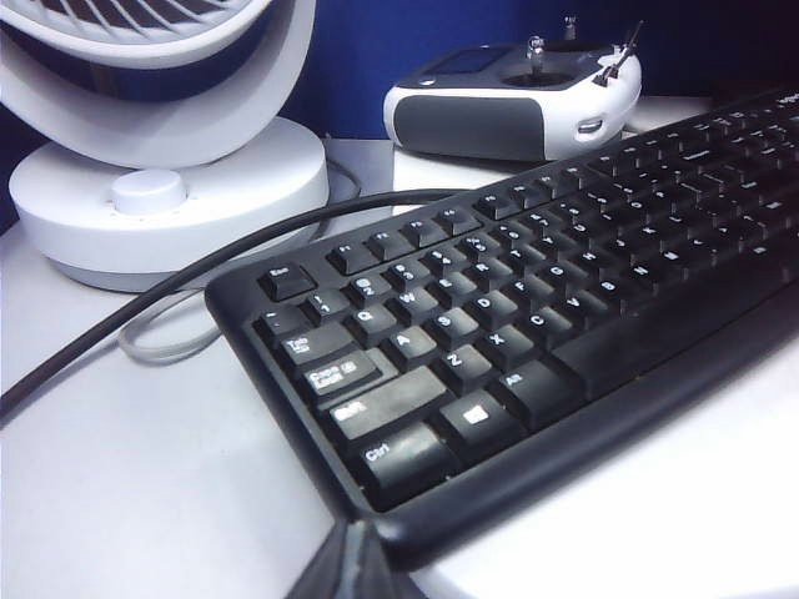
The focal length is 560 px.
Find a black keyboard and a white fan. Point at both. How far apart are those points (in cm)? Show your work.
Black keyboard: pixel (524, 301), depth ≈ 21.7 cm
White fan: pixel (164, 187), depth ≈ 32.7 cm
Offset across the image ≈ 19.7 cm
Depth offset = 32.7 - 21.7 = 11.0 cm
Distance = √(offset across the image² + depth offset²) = √(19.7² + 11.0²) = 22.6 cm
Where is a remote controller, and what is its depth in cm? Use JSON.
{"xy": [512, 101], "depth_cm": 33.7}
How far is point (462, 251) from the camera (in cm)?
24.8
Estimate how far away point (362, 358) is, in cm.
19.4
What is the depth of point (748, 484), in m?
0.180
